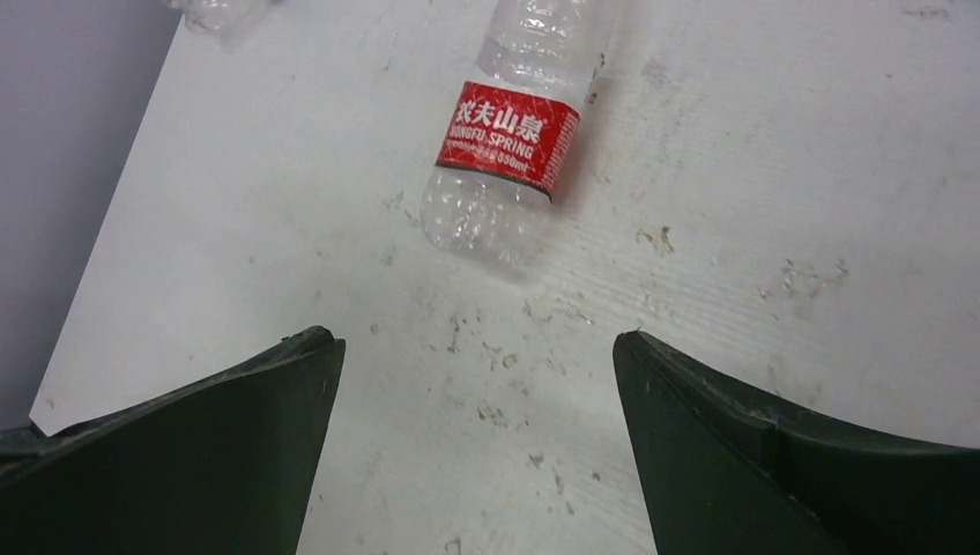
Please determine whether the bottle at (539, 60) exceeds 10 cm in straight-line distance from the gripper's fingertips. Format: JSON
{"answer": true}
which direction should the gripper slide sideways so it gets closer to the label? Format: JSON
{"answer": "right"}
Would the gripper's fingertips be short of the label after a 8.4 cm push forward? Format: JSON
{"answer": true}
